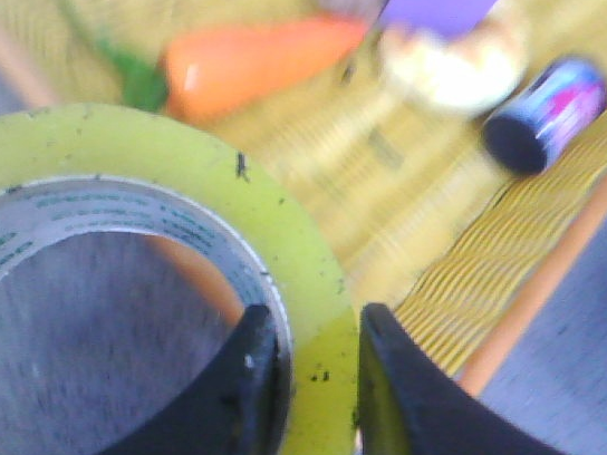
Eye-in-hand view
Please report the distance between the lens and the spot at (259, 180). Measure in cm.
10.9 cm

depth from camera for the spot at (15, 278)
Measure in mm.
266 mm

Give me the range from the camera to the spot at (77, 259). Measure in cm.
27.9 cm

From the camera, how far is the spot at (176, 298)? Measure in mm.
289 mm

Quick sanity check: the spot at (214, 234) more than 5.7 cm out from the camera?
yes

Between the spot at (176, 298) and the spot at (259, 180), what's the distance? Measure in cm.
19.4 cm

